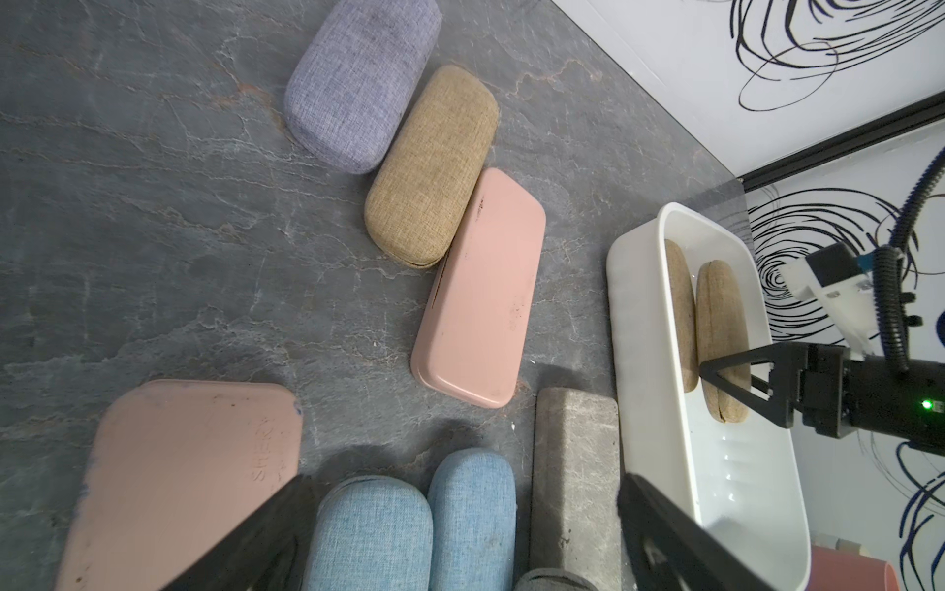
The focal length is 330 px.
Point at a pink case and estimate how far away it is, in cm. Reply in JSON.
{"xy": [470, 339], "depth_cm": 21.2}
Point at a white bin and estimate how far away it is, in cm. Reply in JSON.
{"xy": [723, 469], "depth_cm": 41.4}
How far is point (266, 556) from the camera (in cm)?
7.2
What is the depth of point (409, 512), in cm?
17.1
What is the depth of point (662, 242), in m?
0.295
